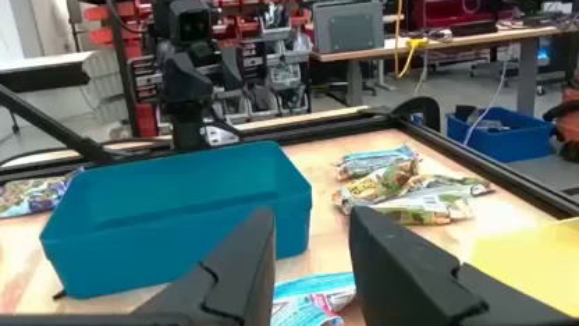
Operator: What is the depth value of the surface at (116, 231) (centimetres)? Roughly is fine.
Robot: Approximately 38 cm
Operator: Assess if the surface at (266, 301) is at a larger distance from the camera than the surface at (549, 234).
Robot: No
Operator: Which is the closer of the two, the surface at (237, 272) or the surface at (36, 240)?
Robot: The surface at (237, 272)
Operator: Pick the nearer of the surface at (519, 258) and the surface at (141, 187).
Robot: The surface at (519, 258)
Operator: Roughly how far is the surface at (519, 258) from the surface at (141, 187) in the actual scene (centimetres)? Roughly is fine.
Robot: Approximately 42 cm
